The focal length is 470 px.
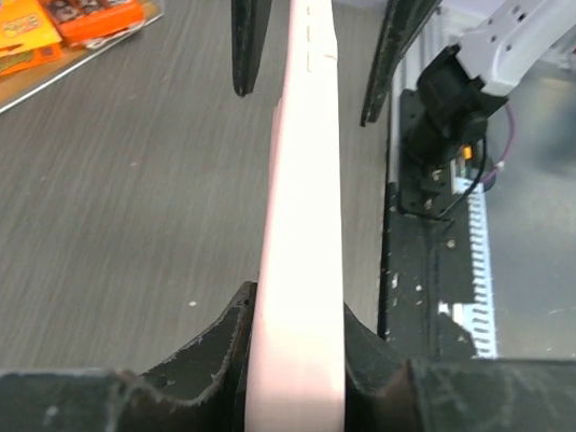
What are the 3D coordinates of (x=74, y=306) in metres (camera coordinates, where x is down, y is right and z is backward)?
(0.085, -0.200, -0.435)

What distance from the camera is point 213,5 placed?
0.67m

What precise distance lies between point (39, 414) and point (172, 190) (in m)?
0.50

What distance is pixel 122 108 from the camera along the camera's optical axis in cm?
55.3

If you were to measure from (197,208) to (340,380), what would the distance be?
45.2 centimetres

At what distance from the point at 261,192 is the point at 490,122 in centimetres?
36.5

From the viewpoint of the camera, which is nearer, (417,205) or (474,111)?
(474,111)

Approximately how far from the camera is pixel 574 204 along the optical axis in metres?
0.62

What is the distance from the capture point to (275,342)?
7.8 cm

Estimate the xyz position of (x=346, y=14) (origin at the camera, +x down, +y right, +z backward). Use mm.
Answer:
(-308, 89, -720)

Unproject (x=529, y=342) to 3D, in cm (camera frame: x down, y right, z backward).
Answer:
(14.1, 27.0, -50.9)

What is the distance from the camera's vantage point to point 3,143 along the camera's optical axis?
1.643 feet

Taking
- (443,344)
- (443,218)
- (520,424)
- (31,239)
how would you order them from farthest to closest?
(443,218)
(443,344)
(31,239)
(520,424)

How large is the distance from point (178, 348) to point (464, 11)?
69.2 cm

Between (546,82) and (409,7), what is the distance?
0.70m

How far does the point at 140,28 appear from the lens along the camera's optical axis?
61.6 centimetres

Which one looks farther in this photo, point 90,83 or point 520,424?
point 90,83

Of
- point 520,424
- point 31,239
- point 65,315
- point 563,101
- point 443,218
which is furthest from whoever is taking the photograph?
point 563,101

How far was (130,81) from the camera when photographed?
1.881 ft

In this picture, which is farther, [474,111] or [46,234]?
[474,111]

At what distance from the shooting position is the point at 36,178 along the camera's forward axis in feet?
1.60

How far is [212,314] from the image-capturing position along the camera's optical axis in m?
0.46
